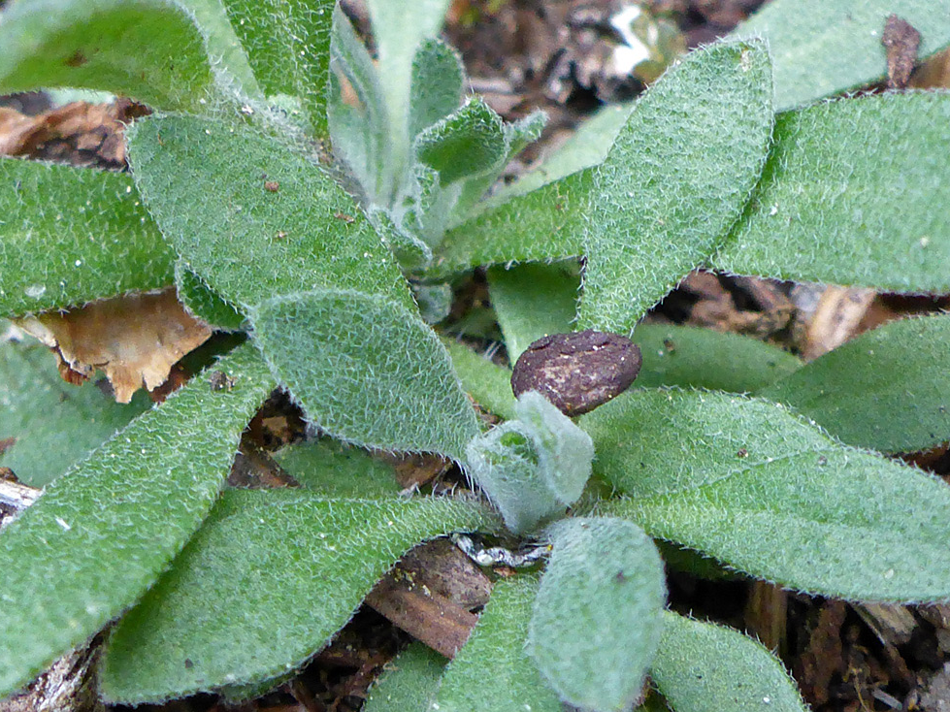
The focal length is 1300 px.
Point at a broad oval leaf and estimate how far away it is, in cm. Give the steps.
Pixel: (264, 590)
Edges: (100, 681), (477, 505)
Size in pixels = √((477 - 100)² + (681 - 505)²) = 416 px
Physical size ≈ 2.7 cm
Distance from the camera = focal length · physical size / size in pixels = 1300 · 2.7 / 416 = 8.4 cm
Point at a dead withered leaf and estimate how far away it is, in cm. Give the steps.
Pixel: (121, 339)
Edges: (20, 327), (209, 336)
Size in pixels = √((209 - 20)² + (336 - 327)²) = 189 px
Physical size ≈ 1.5 cm
Distance from the camera = focal length · physical size / size in pixels = 1300 · 1.5 / 189 = 10.3 cm
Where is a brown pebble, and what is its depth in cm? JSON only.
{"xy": [577, 369], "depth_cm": 8.8}
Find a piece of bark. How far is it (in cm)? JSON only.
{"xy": [900, 50], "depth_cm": 10.0}
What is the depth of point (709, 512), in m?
0.087
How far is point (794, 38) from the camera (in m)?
0.107
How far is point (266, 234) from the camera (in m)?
0.090
